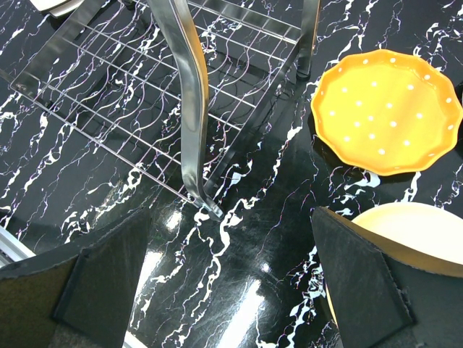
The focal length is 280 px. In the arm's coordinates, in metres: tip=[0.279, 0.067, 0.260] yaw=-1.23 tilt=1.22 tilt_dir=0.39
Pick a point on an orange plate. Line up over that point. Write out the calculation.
Orange plate: pixel (388, 112)
Going straight down, the gripper lands at: (257, 253)
Offset right in the picture ≈ 0.195 m
Offset up in the picture ≈ 0.191 m
Picture right, in the arm's axes = (cos(yaw), sin(yaw)) = (cos(-1.23), sin(-1.23)) = (0.334, -0.942)
Picture up, in the arm's axes = (-sin(yaw), cos(yaw)) = (0.942, 0.334)
Move = offset right × picture right + offset up × picture up = 0.195 × (0.334, -0.942) + 0.191 × (0.942, 0.334) = (0.245, -0.120) m
Goal = tip + move = (0.279, 0.067) + (0.245, -0.120) = (0.524, -0.053) m
Distance to move = √(0.245² + (-0.120)²) = 0.273 m
Already lined up (within 0.02 m)? 0.273 ≥ 0.02, so no
